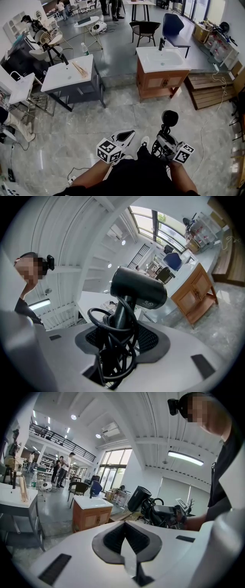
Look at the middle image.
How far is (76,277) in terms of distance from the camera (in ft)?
5.337

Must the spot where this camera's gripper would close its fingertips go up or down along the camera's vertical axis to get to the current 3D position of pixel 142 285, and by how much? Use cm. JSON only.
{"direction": "up", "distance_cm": 6.6}

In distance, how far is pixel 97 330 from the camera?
3.00 inches

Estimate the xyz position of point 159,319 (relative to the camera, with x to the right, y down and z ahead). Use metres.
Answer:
(0.767, 0.570, 1.052)

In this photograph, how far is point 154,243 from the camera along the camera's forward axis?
383.9 cm

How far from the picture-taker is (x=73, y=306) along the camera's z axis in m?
2.244

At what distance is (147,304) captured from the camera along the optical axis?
120mm

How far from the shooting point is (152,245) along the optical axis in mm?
4365

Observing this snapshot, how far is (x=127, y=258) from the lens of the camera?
6.309m

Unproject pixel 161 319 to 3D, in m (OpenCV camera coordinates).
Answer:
(0.797, 0.565, 1.010)

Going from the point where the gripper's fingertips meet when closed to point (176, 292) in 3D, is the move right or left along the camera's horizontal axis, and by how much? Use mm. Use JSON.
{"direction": "right", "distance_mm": 602}

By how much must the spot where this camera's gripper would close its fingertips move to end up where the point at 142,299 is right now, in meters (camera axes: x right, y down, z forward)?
(0.048, -0.040, 0.010)

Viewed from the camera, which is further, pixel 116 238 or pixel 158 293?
pixel 116 238

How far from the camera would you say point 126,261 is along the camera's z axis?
6.458 m

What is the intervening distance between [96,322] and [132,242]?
26.033 ft

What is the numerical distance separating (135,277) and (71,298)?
3079 millimetres

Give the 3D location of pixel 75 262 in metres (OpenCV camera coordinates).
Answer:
(-1.400, -0.878, 1.300)

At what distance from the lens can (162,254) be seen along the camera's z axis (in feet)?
14.190

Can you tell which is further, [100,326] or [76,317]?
[76,317]

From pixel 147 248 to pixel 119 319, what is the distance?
24.275 ft

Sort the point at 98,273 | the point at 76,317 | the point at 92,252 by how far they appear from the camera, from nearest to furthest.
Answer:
1. the point at 92,252
2. the point at 76,317
3. the point at 98,273

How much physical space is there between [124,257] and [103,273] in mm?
3339

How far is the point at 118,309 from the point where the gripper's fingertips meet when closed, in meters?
0.021

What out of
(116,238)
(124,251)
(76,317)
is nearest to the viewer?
(76,317)

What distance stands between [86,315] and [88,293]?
2.015m

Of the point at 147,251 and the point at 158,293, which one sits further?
the point at 147,251

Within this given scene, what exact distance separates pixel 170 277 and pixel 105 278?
7.650m
